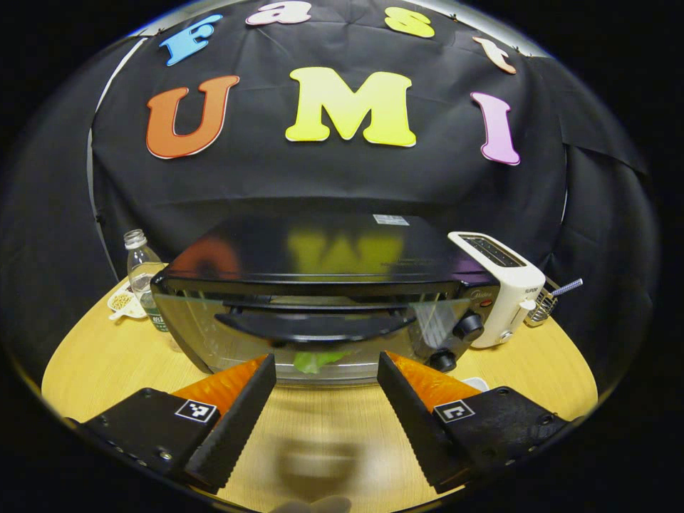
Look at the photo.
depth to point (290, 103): 43cm
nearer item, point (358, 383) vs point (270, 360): point (270, 360)
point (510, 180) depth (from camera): 54cm
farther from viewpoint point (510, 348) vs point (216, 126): point (216, 126)
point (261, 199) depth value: 52cm
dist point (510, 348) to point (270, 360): 39cm
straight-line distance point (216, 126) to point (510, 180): 87cm
